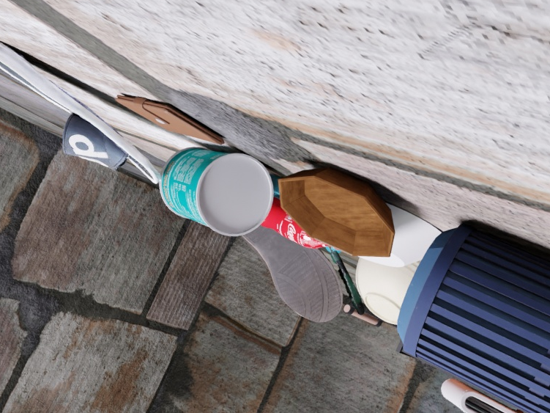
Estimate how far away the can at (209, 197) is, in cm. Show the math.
Edges: (159, 191), (274, 191)
Real span parallel to the image plane: about 14.8 cm
Span in pixels = 274 - 159 = 115 px
Focal length: about 670 px
Distance = focal length * real span / span in pixels = 670 * 14.8 / 115 = 86.2 cm
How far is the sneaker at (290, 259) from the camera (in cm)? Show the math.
Edges: (258, 226), (335, 317)
Real span parallel to the image plane: about 18.4 cm
Span in pixels = sqrt((335 - 258)^2 + (317 - 226)^2) = 119 px
Distance = focal length * real span / span in pixels = 670 * 18.4 / 119 = 103.6 cm
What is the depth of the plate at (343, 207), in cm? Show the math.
Edges: (278, 181), (394, 232)
Real span parallel to the image plane: about 12.6 cm
Span in pixels = sqrt((394 - 278)^2 + (232 - 181)^2) = 127 px
Distance = focal length * real span / span in pixels = 670 * 12.6 / 127 = 66.5 cm
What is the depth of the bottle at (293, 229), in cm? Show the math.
Edges: (267, 216), (328, 246)
Real span parallel to the image plane: about 8.8 cm
Span in pixels = sqrt((328 - 267)^2 + (246 - 216)^2) = 68 px
Distance = focal length * real span / span in pixels = 670 * 8.8 / 68 = 86.7 cm
